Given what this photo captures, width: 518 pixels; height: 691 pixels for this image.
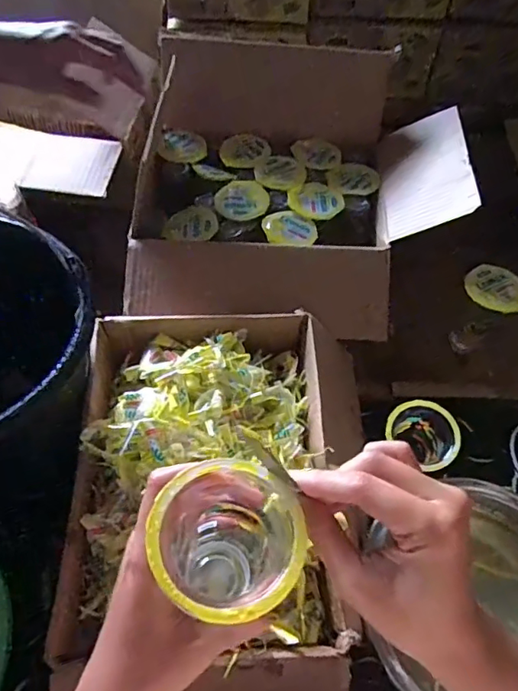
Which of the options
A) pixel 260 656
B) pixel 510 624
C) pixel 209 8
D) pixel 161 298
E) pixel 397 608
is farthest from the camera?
pixel 209 8

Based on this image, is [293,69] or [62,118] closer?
[293,69]

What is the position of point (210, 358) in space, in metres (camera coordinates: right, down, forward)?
(-0.051, 0.014, 0.553)

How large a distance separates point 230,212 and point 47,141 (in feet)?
1.026

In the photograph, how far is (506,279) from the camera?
2.132 ft

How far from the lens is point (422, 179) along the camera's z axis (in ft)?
2.285

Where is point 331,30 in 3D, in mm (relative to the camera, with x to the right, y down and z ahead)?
(129, -556, 922)

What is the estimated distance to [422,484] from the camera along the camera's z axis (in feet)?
0.799

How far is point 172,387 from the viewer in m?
0.534

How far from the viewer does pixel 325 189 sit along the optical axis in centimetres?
73.6

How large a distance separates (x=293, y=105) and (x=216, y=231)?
272 millimetres

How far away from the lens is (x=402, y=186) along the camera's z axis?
71.1 centimetres

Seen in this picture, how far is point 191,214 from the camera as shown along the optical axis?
698 mm

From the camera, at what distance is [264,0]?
0.876 m

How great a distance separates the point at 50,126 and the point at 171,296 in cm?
52.0

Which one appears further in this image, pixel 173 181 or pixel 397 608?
pixel 173 181

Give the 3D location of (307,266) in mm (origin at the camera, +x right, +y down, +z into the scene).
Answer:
(61, -100, 658)

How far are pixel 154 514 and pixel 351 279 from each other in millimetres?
474

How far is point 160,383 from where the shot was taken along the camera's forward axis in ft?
1.802

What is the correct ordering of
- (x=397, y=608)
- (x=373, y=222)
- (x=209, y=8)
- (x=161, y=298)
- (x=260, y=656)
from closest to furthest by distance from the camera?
(x=397, y=608) < (x=260, y=656) < (x=161, y=298) < (x=373, y=222) < (x=209, y=8)

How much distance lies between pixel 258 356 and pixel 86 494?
243 mm

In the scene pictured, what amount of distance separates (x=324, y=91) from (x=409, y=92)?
0.277 m

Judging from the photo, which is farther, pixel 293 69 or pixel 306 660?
pixel 293 69
